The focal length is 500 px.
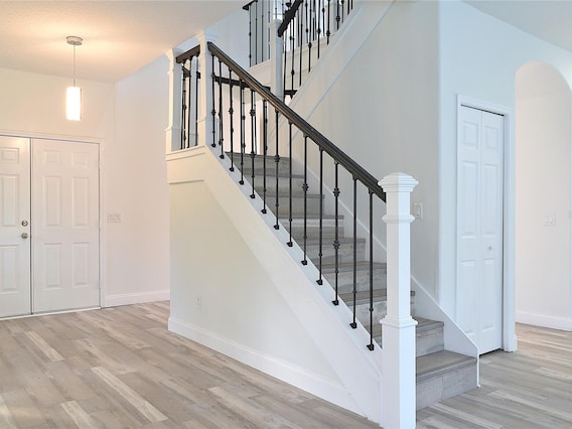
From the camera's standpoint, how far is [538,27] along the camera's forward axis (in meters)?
4.45

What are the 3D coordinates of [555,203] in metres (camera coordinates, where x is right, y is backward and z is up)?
(2.81, -5.22, 0.11)

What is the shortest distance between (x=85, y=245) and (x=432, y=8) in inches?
183

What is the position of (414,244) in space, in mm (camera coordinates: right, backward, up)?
(986, -3840, -228)

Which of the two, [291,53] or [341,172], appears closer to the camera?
[341,172]

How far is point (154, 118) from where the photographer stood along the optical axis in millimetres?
6705

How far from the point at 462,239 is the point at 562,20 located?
7.06 ft

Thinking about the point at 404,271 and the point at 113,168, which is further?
the point at 113,168

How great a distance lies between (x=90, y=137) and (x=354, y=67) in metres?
3.51

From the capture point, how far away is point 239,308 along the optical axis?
4.02m

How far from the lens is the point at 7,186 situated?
18.2 feet

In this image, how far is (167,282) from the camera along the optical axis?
22.2ft

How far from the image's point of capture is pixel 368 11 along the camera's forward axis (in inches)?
165

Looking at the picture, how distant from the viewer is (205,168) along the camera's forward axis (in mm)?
4393

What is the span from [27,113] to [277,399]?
4.50 metres

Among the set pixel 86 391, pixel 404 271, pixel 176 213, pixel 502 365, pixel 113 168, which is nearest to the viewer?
pixel 404 271

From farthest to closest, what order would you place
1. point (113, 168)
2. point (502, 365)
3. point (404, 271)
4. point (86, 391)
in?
1. point (113, 168)
2. point (502, 365)
3. point (86, 391)
4. point (404, 271)

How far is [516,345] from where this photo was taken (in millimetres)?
4352

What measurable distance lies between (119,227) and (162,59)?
2.43 m

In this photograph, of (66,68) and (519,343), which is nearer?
(519,343)

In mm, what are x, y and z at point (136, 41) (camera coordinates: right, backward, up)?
(-1394, -4637, 1610)

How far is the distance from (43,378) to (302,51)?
3965 millimetres

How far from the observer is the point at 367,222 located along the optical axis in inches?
167
